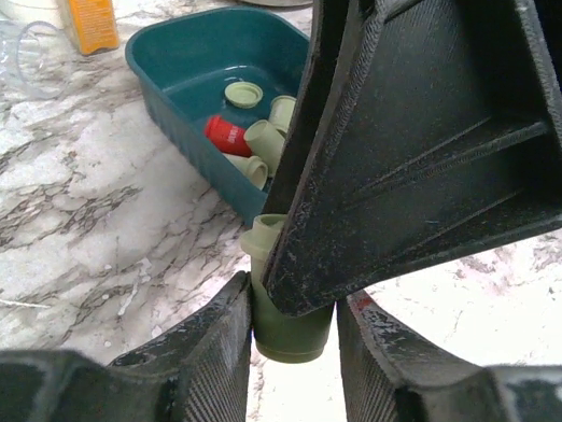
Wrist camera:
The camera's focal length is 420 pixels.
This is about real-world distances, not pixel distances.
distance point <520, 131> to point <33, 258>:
31 cm
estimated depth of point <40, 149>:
36 cm
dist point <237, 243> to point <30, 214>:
16 cm
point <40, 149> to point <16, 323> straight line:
16 cm
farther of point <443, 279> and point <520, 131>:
Point <443, 279>
